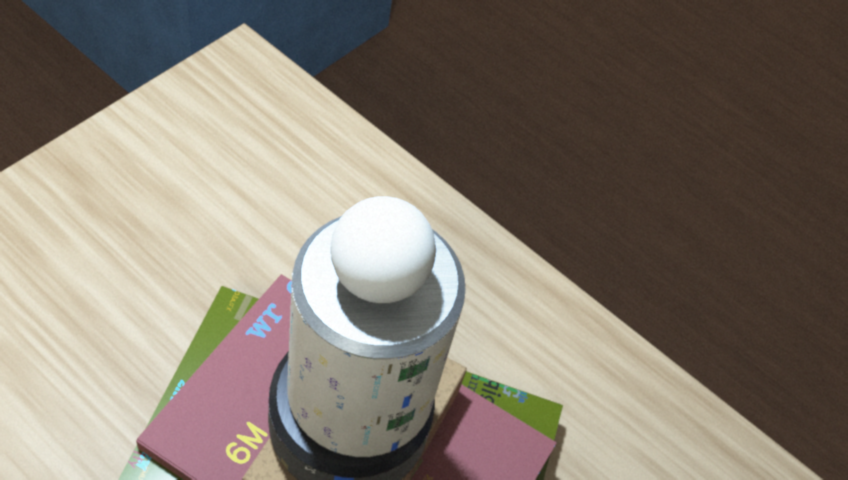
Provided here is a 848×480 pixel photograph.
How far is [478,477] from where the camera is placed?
1.879 feet

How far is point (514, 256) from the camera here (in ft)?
2.314

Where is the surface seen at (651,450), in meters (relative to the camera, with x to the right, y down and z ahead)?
(0.141, 0.131, 0.635)

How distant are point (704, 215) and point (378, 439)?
5.241 feet

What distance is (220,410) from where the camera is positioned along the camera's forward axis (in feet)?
1.888

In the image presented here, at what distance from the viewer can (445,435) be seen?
585 millimetres

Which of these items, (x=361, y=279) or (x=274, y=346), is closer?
(x=361, y=279)

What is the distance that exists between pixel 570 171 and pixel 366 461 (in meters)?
1.541

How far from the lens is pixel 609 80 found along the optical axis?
2.146 meters

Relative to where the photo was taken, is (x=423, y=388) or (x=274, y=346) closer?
(x=423, y=388)

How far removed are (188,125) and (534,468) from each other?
1.146ft

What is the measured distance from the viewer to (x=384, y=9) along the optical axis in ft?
6.857

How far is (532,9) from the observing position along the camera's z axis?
2240mm

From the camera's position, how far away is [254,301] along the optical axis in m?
0.632

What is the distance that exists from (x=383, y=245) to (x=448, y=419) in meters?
0.225

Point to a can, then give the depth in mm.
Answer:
(367, 352), 413 mm

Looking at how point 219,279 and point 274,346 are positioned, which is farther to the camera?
point 219,279

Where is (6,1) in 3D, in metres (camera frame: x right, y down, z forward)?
(-0.837, -0.478, 2.053)
